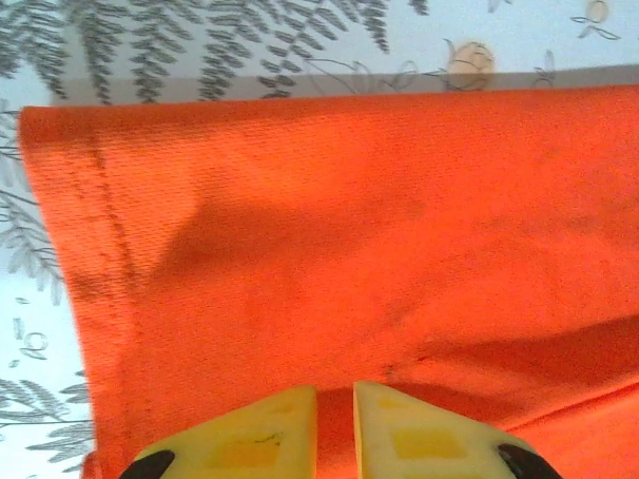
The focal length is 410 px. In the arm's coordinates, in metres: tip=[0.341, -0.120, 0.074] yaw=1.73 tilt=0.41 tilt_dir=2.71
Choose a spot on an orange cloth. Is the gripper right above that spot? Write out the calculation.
Orange cloth: at (426, 245)
Where the gripper would land: (298, 333)
Gap right in the picture ~ 0.049 m
Gap up in the picture ~ 0.030 m
Picture right, in the arm's axes = (cos(yaw), sin(yaw)) = (cos(1.73), sin(1.73)) = (-0.159, 0.987)
Picture up, in the arm's axes = (-sin(yaw), cos(yaw)) = (-0.987, -0.159)
Move = gap right * picture right + gap up * picture up = 0.049 * (-0.159, 0.987) + 0.030 * (-0.987, -0.159) = (-0.037, 0.044) m
New position = tip + move = (0.341, -0.120) + (-0.037, 0.044) = (0.304, -0.076) m
Distance to move = sqrt((-0.037)**2 + 0.044**2) = 0.057 m
Lined up (within 0.02 m)? 0.057 >= 0.02, so no
